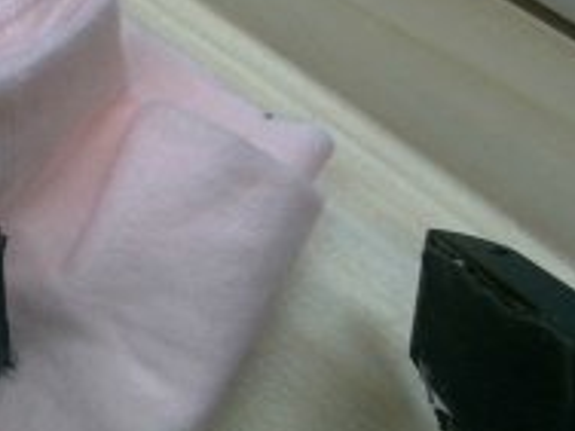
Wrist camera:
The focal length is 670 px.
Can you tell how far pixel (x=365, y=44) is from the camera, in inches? 5.6 in
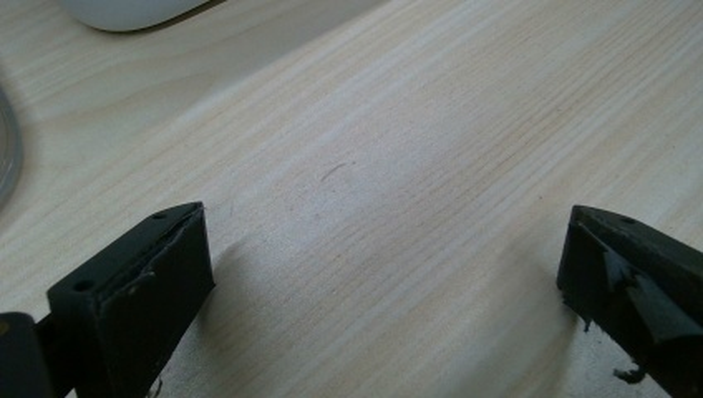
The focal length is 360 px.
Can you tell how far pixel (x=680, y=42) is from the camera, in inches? 5.4 in
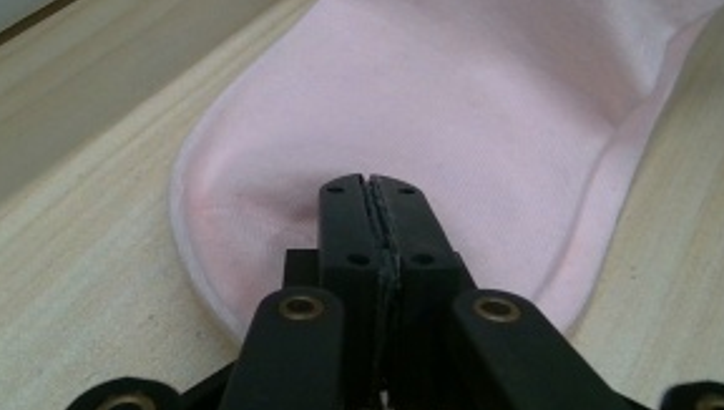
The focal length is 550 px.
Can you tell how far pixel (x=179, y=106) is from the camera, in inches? 5.2 in
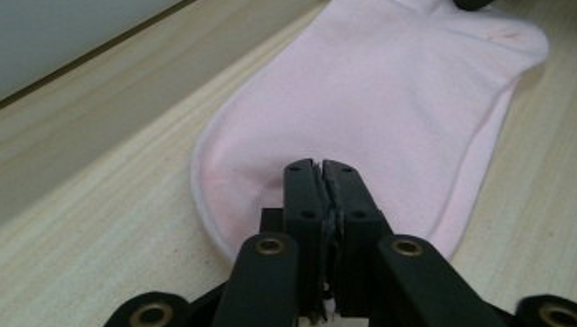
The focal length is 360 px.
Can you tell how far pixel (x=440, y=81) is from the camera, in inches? 5.8 in
